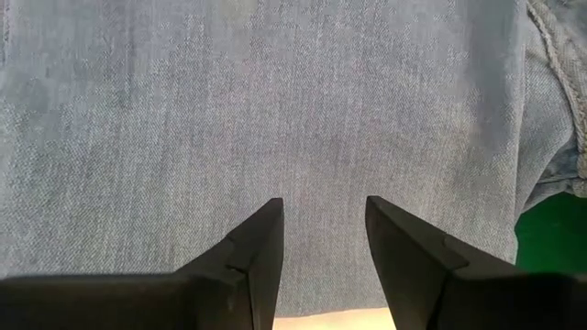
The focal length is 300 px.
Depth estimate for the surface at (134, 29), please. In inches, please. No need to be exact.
5 inches.
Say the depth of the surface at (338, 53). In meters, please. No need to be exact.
0.15 meters.
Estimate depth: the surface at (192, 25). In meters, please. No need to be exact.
0.14 meters.
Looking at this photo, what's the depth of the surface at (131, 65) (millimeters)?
132 millimeters.
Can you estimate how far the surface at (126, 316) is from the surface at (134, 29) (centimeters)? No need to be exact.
13 centimeters.
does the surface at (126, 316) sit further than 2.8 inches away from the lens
No.
